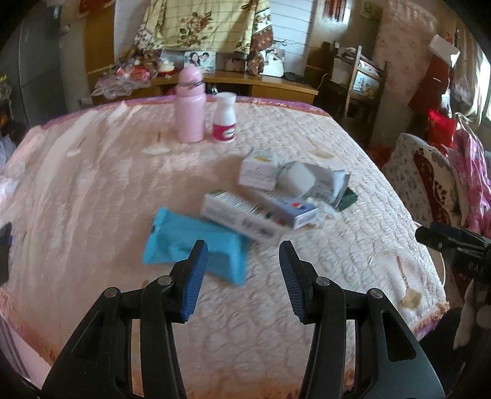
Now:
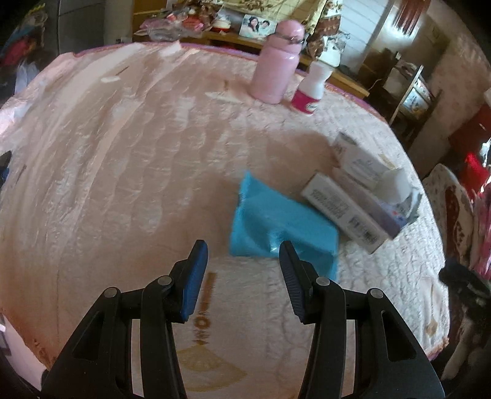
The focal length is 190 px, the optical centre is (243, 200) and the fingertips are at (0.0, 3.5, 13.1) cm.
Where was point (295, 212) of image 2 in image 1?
[196, 228]
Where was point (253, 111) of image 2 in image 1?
[174, 156]
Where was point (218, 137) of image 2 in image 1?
[149, 186]
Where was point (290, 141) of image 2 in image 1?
[206, 172]
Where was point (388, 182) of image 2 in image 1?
[283, 179]
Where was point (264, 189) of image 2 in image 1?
[175, 217]
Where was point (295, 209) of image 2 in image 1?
[196, 226]
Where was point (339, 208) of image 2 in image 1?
[230, 216]
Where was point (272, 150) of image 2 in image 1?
[190, 184]
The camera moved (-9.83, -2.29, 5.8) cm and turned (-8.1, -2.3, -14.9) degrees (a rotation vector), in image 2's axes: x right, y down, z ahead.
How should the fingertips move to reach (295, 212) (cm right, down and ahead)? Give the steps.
In image 1: (196, 228)
Lens distortion: small
Corrected for the turn = (196, 228) rotated by (8.1, 2.3, 14.9) degrees = (202, 189)
Disparity in x = 202 - 295 = -93 px
Pixels from centre = 202 - 243 = -41 px
Depth = (focal length × move right - pixels from centre × move ahead) / disparity = (190 × (-9.83) - (-41) × 5.8) / (-93) = (-1867.7 - (-237.8)) / (-93) = -1629.9 / (-93) = 17.5 cm
Right of the camera ≈ 5.0 cm
Down from the camera ≈ 1.1 cm
From the fingertips = (right, down, depth) - fingertips = (5.0, 1.1, 17.5) - (0.0, 3.5, 13.1) = (5.0, -2.4, 4.4) cm
Between the fingers? no
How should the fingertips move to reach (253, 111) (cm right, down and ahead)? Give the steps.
In image 1: (174, 156)
Lens distortion: too large to triangulate
Depth ≈ 28.4 cm
Right of the camera ≈ 1.7 cm
Down from the camera ≈ -14.5 cm
From the fingertips = (right, down, depth) - fingertips = (1.7, -14.5, 28.4) - (0.0, 3.5, 13.1) = (1.7, -18.0, 15.3) cm
Between the fingers? no
